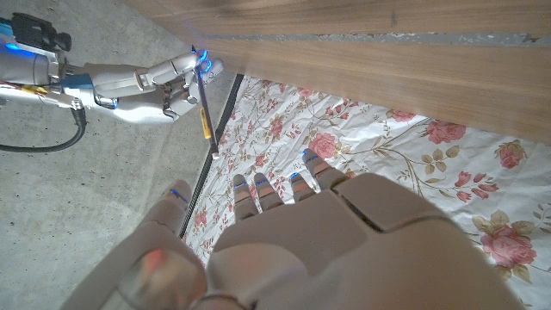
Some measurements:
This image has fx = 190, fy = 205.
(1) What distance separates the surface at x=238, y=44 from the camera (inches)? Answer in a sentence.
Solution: Along the camera's viewing axis, the surface at x=238, y=44 is 20.0 inches out.
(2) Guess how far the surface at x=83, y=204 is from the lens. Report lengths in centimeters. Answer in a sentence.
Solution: The surface at x=83, y=204 has a depth from the camera of 74.0 centimeters.
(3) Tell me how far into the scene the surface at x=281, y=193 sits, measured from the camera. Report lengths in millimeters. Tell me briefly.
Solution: The surface at x=281, y=193 is at a depth of 632 millimeters.
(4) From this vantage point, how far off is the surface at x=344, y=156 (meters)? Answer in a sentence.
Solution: In camera coordinates, the surface at x=344, y=156 has a depth of 0.528 meters.
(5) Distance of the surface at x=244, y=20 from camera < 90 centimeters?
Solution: yes
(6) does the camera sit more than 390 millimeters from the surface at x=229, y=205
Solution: yes
